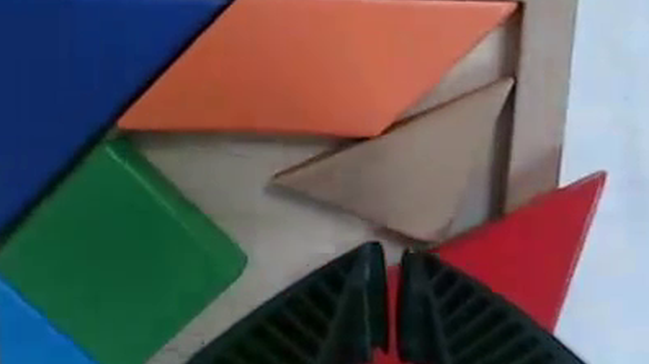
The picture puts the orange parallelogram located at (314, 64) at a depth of 5.6 inches.
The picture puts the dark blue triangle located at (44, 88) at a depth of 5.7 inches.
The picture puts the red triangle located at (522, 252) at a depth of 5.7 inches.
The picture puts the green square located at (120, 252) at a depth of 5.9 inches.
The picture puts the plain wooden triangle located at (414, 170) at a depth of 5.9 inches.
